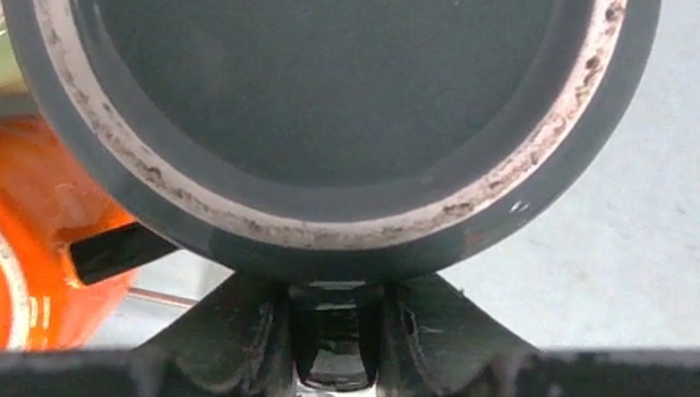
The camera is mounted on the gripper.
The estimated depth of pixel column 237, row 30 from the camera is 85 mm.
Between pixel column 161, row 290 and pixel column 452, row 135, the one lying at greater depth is pixel column 161, row 290.
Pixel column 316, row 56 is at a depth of 85 mm.
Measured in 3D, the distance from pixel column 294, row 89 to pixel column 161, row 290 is 239 mm.
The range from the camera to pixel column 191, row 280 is 307 mm.
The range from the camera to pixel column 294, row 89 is 86 mm.
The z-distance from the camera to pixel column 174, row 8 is 85 mm.
